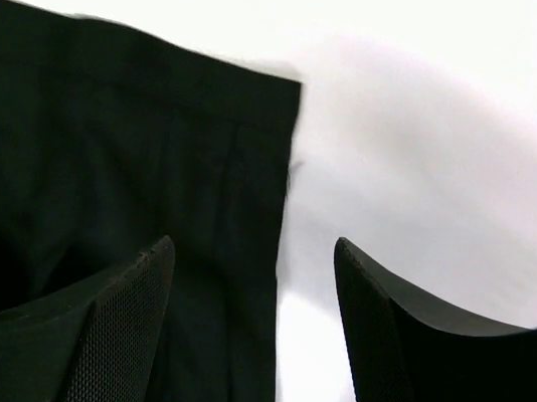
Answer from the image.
Prompt: When the gripper slides sideways to push the black skirt at (95, 140), which side of the gripper leads, left or right, from the camera's view?
Response: left

Prompt: If we cropped this photo down to only its left half, would the black skirt at (95, 140) still be in it?
Response: yes

Prompt: Would rotating the camera to the right push the white cloth at (436, 146) further from the centre of view?
Response: no

